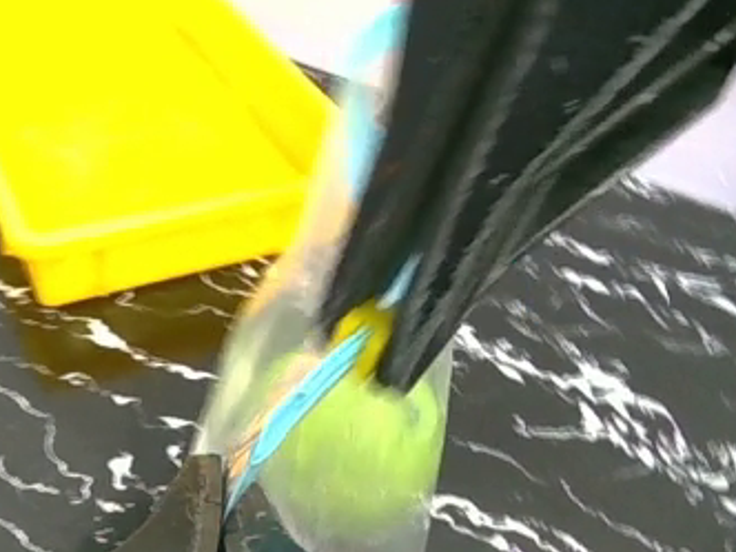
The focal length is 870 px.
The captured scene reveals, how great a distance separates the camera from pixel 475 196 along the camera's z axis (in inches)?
4.90

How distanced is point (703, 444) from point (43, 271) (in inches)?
15.54

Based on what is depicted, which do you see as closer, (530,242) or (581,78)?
(581,78)

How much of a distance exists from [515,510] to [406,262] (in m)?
0.352

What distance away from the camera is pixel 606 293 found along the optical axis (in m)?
0.612

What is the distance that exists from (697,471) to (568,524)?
0.302 ft

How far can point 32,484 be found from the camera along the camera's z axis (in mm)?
415

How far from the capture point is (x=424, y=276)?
132mm

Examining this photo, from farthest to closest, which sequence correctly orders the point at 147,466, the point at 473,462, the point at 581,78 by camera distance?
the point at 473,462 > the point at 147,466 > the point at 581,78

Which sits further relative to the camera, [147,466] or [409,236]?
[147,466]

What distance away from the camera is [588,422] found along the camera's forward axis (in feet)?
1.693

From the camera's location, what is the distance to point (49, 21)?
0.759 meters

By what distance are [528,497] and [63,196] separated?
0.374 metres

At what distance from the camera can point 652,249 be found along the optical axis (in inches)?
26.06

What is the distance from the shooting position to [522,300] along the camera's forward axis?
594 millimetres

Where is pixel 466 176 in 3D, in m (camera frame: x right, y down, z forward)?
(0.013, -0.013, 0.124)

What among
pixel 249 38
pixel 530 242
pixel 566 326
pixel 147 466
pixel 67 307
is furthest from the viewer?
pixel 249 38

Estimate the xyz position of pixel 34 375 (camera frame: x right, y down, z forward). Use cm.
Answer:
(-19.0, 5.6, 47.1)

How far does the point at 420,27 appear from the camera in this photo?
12.0 cm

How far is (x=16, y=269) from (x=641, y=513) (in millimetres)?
400

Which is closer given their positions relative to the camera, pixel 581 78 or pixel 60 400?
pixel 581 78

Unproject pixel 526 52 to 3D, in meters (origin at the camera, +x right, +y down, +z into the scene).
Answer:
(0.019, -0.027, 0.115)

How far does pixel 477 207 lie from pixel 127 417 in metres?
0.376
